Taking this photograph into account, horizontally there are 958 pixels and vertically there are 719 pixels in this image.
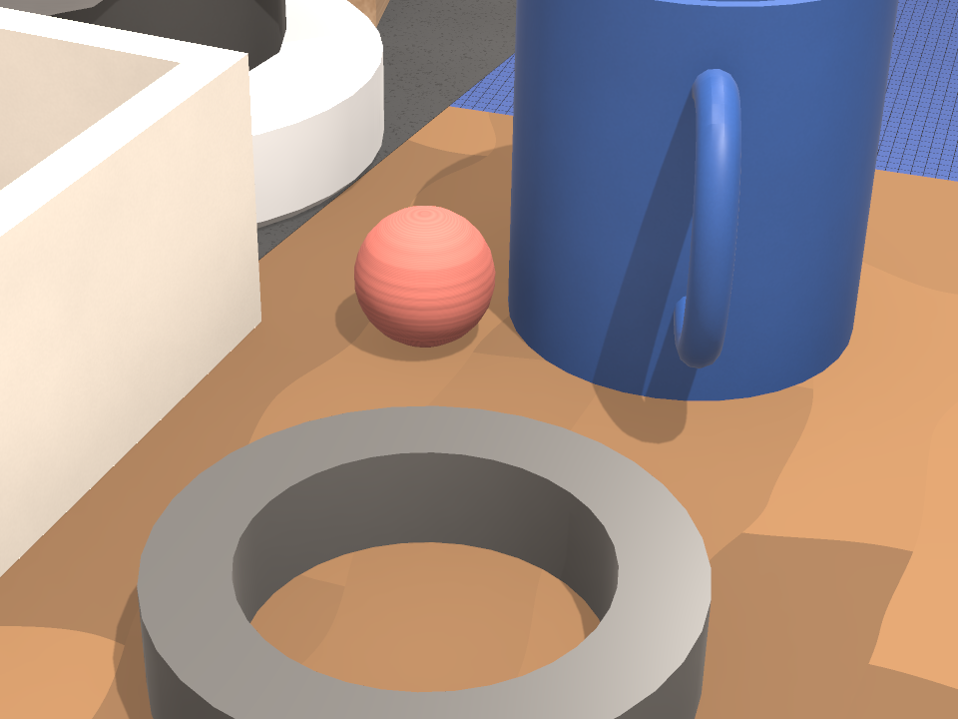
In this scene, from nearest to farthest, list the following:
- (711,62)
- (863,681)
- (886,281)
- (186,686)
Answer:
(186,686) → (863,681) → (711,62) → (886,281)

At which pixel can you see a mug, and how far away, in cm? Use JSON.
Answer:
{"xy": [636, 188], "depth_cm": 44.5}

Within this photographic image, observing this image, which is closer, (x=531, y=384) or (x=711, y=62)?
(x=711, y=62)

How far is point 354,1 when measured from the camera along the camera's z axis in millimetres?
667

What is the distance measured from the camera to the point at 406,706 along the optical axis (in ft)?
1.120

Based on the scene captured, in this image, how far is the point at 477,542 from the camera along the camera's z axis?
0.420 metres

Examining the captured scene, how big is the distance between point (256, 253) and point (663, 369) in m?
0.108

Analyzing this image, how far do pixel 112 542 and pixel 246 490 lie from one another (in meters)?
0.042

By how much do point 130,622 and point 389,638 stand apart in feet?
0.178

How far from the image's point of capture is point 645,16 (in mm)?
423

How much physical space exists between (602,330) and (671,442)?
0.111ft

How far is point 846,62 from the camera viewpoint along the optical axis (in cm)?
43.6

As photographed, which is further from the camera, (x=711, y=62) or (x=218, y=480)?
(x=711, y=62)

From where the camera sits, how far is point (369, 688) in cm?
34.5

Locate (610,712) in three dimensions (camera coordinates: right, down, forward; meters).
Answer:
(0.023, 0.063, 0.341)

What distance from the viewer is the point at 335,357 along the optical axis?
487 millimetres

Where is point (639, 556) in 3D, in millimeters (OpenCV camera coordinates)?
(32, 39, 379)

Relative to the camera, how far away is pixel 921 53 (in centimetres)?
257.5
